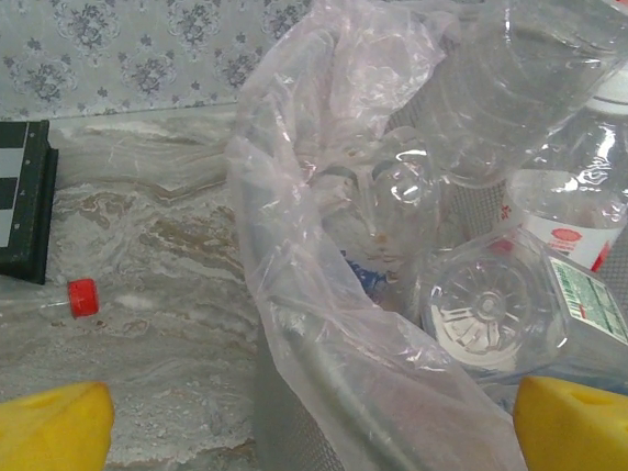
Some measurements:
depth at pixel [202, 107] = 58.5 centimetres
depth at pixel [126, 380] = 34.3 centimetres
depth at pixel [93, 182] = 45.8 centimetres
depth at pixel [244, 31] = 54.3 centimetres
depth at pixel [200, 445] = 32.6 centimetres
